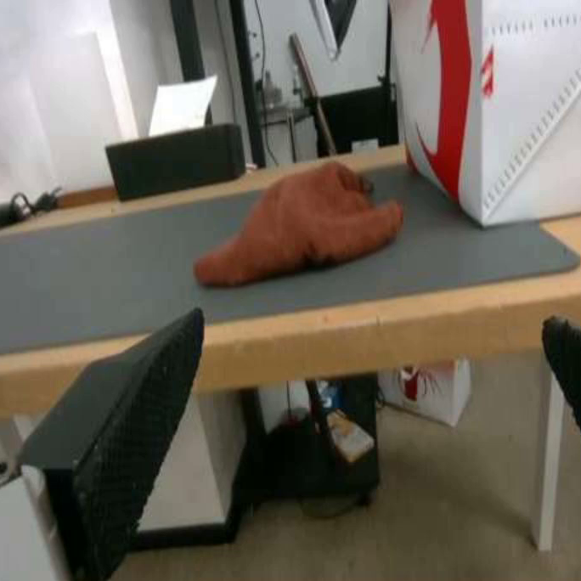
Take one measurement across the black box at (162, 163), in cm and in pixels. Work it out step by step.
Physical size ≈ 24.3 cm
Edges: (112, 173), (242, 149)
Apparent size = √((242 - 112)² + (173 - 149)²) = 132 px
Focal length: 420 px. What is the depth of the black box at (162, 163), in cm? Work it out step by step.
Depth = focal length × physical size / apparent size = 420 × 24.3 / 132 = 77.3 cm
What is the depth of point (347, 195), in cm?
33.3
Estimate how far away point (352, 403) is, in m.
1.460
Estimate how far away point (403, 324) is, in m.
0.214
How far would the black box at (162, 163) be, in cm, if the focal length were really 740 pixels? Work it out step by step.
Depth = focal length × physical size / apparent size = 740 × 24.3 / 132 = 136.2 cm
